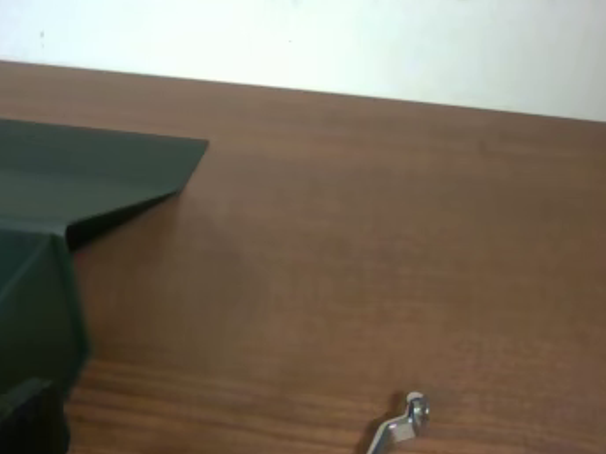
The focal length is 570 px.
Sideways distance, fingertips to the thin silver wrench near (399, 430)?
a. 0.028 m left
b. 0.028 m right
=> b
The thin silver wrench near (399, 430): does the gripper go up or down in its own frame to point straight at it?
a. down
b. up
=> a
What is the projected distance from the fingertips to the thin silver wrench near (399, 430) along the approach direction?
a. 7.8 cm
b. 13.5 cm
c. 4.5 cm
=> b
